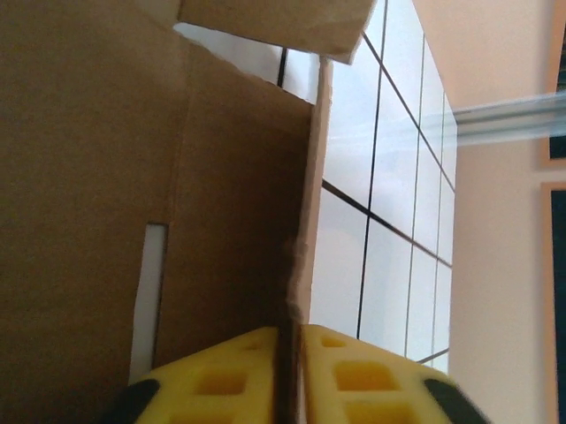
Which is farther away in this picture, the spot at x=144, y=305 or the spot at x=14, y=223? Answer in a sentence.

Of the spot at x=144, y=305 and the spot at x=14, y=223, the more distant from the viewpoint is the spot at x=144, y=305.

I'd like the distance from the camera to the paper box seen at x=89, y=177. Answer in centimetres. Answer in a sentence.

The paper box seen at x=89, y=177 sits 7.4 cm from the camera.

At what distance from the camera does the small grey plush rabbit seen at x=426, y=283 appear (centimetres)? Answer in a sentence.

This image doesn't seem to have a small grey plush rabbit in it.

